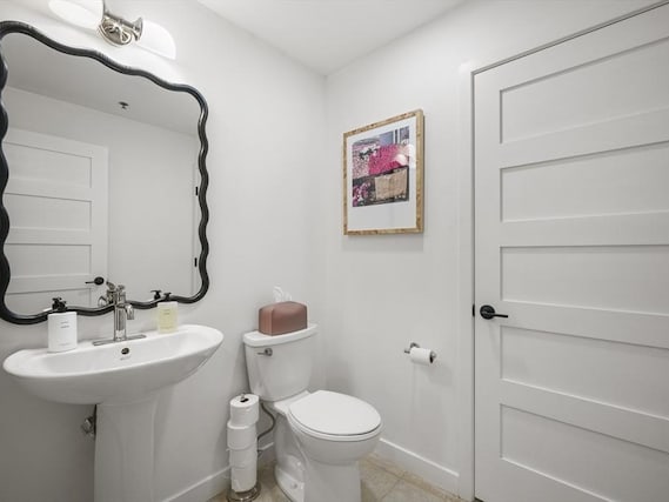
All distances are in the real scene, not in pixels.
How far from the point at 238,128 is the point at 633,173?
1784 mm

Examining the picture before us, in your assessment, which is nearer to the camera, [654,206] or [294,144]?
[654,206]

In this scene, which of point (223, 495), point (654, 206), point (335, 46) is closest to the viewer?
point (654, 206)

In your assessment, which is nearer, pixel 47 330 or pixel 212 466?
pixel 47 330

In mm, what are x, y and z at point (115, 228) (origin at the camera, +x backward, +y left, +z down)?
(-1380, 913, -94)

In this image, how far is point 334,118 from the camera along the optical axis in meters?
2.15

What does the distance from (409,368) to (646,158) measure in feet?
4.54

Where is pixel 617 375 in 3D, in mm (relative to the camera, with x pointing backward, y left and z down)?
(-1157, -1073, 470)

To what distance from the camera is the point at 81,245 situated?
51.1 inches

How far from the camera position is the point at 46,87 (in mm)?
1232

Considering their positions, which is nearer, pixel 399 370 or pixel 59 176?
pixel 59 176

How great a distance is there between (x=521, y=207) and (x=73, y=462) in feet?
6.86

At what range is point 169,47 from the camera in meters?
1.51

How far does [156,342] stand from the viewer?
53.1 inches

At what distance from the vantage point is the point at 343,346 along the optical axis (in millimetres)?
2105

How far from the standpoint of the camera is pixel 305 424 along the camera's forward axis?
4.47ft

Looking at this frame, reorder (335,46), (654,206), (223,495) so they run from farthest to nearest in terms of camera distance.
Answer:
1. (335,46)
2. (223,495)
3. (654,206)

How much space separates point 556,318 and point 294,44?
1.99m

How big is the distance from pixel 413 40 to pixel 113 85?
1.48 metres

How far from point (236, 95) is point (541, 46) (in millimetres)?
1473

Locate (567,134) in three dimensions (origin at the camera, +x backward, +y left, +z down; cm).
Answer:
(-125, -95, -47)

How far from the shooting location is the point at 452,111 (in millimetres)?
1584

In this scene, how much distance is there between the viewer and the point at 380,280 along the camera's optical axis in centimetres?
190
